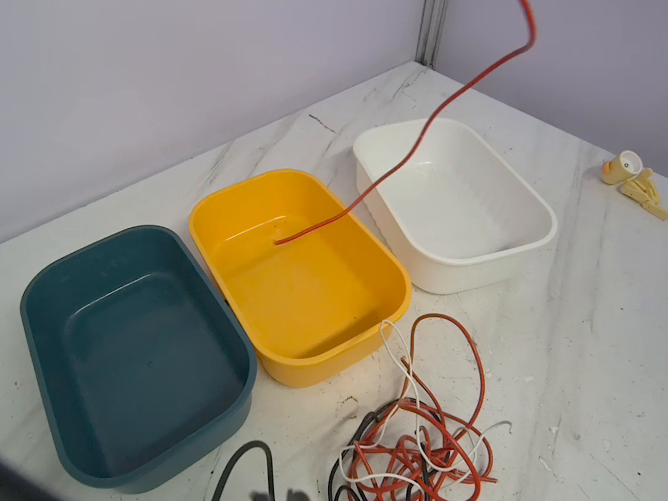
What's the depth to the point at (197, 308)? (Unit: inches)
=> Its depth is about 16.9 in.
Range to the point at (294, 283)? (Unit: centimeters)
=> Roughly 46.7 cm from the viewpoint.
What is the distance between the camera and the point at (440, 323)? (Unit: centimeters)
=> Depth: 44.4 cm.
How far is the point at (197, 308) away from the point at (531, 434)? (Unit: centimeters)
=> About 34.0 cm, straight-line.
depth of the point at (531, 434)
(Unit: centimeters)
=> Maybe 37.0 cm.
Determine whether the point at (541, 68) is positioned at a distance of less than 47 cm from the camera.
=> No.
